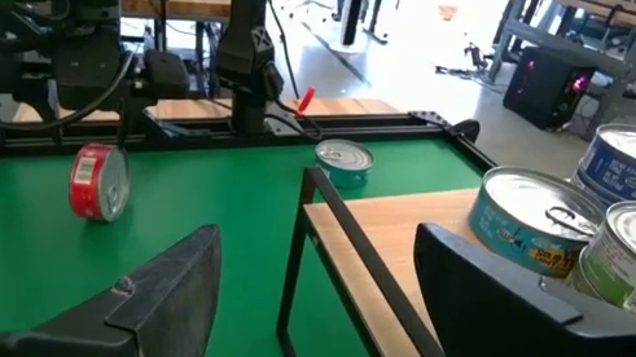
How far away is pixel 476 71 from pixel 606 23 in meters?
1.240

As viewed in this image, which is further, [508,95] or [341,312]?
[508,95]

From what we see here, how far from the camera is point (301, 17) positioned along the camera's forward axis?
4555 millimetres

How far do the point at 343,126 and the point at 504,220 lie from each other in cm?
48.8

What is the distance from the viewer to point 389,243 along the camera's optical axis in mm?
290

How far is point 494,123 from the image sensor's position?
10.642 feet

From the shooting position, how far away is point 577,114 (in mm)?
3382

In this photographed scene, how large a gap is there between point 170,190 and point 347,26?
3.814 metres

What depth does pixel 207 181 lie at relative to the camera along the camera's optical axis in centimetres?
56.5

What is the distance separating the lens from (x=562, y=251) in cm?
27.2

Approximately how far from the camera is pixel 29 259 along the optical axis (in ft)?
1.326

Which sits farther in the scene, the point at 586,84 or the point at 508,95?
the point at 508,95

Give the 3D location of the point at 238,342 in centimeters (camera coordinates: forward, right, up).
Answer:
(37.1, -7.1, -14.5)

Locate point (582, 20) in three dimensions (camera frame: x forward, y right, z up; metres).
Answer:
(3.520, 2.119, 1.278)

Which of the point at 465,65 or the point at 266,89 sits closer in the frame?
the point at 266,89

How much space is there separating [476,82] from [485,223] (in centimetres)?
406.8

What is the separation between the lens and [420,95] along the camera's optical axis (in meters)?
3.509

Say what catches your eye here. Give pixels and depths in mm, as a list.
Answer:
- red can [99,183]: 420 mm
